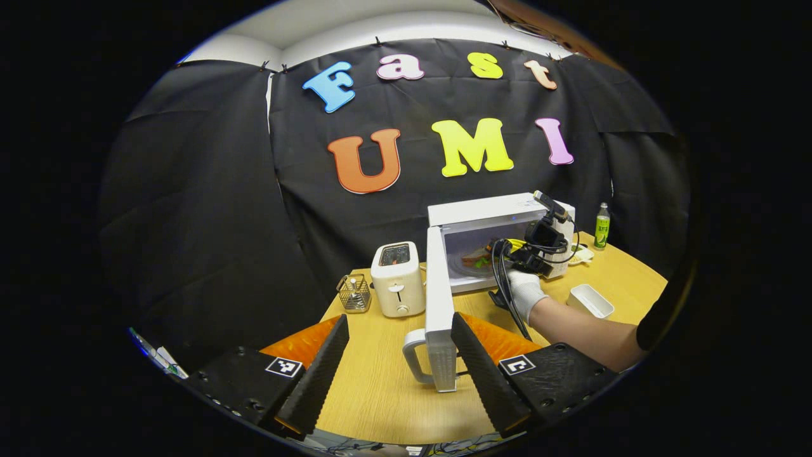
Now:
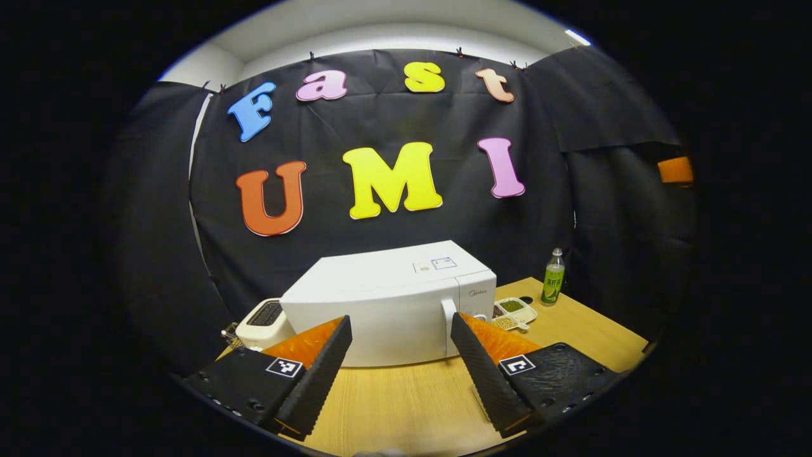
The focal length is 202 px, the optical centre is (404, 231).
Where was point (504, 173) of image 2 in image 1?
[557, 146]
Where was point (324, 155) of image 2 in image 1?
[414, 124]
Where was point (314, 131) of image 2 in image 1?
[402, 105]
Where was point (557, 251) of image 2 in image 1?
[604, 204]
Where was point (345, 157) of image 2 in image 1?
[433, 127]
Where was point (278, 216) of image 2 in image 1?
[376, 175]
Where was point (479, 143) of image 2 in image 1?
[536, 122]
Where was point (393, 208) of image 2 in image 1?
[477, 168]
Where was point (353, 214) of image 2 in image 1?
[444, 173]
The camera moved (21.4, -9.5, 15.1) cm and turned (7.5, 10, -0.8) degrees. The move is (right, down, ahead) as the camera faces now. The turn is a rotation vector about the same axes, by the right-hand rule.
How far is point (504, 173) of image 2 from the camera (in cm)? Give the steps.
Same point in image 1: (557, 146)
Lens distortion: too large to triangulate
Estimated depth ≈ 74.3 cm
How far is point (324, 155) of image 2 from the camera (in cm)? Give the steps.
Same point in image 1: (414, 124)
Lens distortion: too large to triangulate
Estimated depth ≈ 66.7 cm
